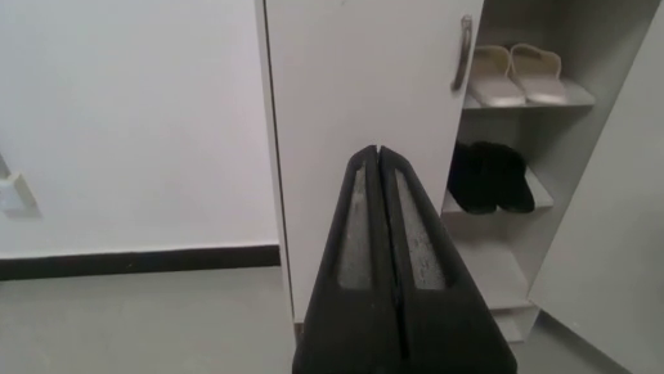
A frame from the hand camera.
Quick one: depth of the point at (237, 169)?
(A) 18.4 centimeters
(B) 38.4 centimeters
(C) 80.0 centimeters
(C)
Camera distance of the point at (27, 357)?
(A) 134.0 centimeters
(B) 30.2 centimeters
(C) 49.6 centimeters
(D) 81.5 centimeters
(D)
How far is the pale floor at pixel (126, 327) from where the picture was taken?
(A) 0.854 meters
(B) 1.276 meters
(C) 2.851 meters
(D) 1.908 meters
(A)
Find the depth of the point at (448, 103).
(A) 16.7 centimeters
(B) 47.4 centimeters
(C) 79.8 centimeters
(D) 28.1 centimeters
(B)
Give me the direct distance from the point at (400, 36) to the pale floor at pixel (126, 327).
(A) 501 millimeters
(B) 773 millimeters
(B)
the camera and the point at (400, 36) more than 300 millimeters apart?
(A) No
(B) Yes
(B)
